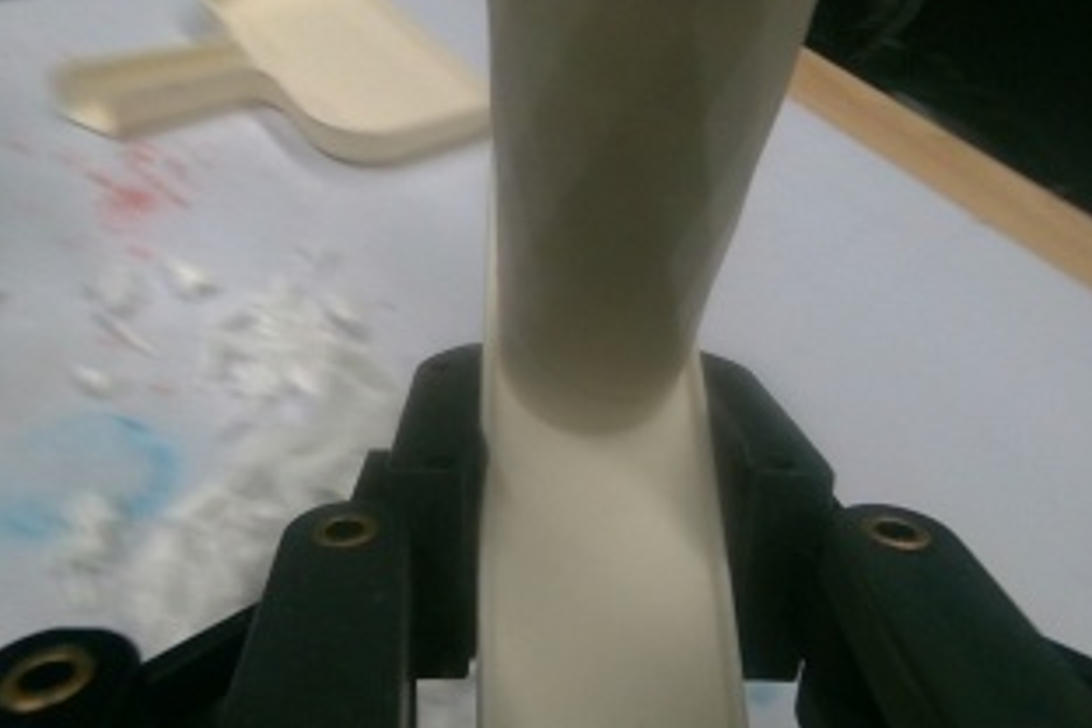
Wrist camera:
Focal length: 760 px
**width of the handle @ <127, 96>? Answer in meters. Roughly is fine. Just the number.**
0.04

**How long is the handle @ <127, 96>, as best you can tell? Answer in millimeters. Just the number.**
85

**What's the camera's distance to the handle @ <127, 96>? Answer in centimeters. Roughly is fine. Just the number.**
32

